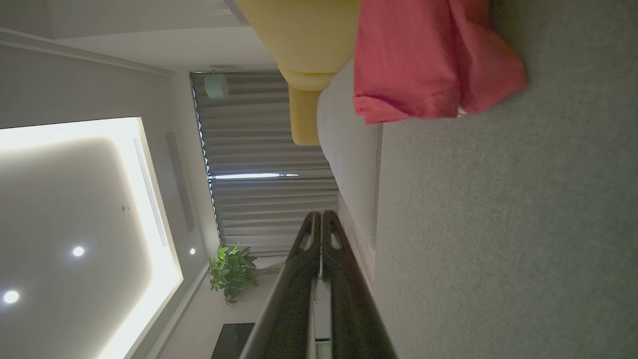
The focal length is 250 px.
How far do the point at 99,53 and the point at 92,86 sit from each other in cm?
28.6

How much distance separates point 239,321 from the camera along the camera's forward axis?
9.847ft

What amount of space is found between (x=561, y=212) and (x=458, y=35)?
0.341 feet

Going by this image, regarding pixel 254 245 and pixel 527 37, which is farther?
pixel 254 245

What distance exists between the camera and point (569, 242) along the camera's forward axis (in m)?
0.11

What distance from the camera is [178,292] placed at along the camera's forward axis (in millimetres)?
3314

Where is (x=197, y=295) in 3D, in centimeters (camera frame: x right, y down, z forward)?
(-173.4, 136.7, 344.6)

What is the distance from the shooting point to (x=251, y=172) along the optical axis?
3.79 metres

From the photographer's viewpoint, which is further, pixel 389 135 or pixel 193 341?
pixel 193 341

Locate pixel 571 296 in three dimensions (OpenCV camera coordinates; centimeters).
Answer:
(11.5, 4.5, 10.6)

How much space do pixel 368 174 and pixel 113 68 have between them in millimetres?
2967

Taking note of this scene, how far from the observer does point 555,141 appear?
11.1cm

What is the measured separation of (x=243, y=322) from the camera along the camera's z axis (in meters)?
3.00

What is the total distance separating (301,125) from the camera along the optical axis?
2752 millimetres

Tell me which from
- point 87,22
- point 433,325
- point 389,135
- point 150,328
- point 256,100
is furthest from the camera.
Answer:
point 256,100

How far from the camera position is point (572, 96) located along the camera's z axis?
102 millimetres

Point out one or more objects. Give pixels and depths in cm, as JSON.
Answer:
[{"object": "red garment", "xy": [423, 60], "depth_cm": 14.8}]

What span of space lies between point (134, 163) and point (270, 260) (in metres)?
2.44
